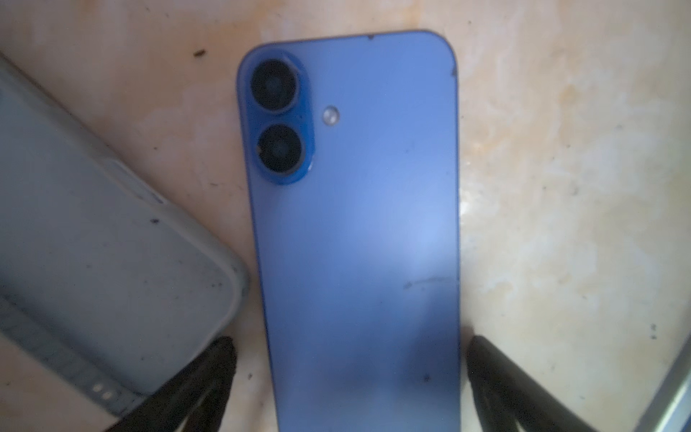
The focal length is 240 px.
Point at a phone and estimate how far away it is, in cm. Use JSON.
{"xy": [349, 105], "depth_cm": 8.3}
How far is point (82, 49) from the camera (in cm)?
8.2
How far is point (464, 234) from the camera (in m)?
0.090
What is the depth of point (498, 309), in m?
0.094
